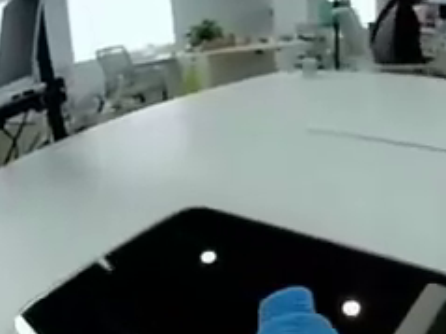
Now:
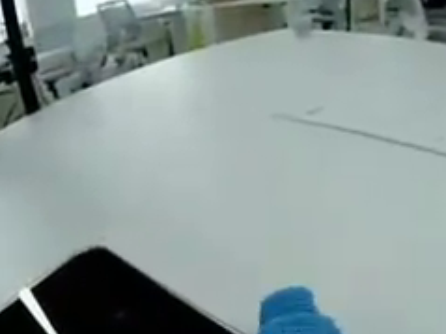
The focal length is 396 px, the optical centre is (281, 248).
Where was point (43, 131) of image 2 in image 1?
[89, 147]
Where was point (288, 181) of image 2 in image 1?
[333, 168]
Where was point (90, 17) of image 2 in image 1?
[89, 63]
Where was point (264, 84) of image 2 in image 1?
[288, 110]
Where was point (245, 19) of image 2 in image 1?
[237, 66]
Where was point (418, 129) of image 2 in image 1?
[425, 136]
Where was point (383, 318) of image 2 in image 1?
[427, 235]
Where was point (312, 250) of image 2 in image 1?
[366, 204]
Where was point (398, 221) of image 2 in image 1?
[422, 187]
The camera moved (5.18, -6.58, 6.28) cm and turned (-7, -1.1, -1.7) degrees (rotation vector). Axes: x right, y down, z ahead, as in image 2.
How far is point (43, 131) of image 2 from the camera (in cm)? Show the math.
Match in image 1: (89, 147)
Lens distortion: too large to triangulate
Depth by eye ≈ 45.5 cm
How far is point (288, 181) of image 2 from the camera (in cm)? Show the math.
Match in image 1: (333, 168)
Lens distortion: small
With the camera's turn undone = (333, 168) rotated by (7, 1.1, 1.7) degrees = (346, 118)
Shift in y = 118 − 181 = -63 px
Pixels from centre = 118 − 248 = -130 px
Depth = (focal length × move down − pixels from centre × move ahead) ÷ shift = (396 × (-6.58) − (-130) × 6.28) ÷ (-63) = (-2605.68 − (-816.4)) ÷ (-63) = -1789.28 ÷ (-63) = 28.4 cm
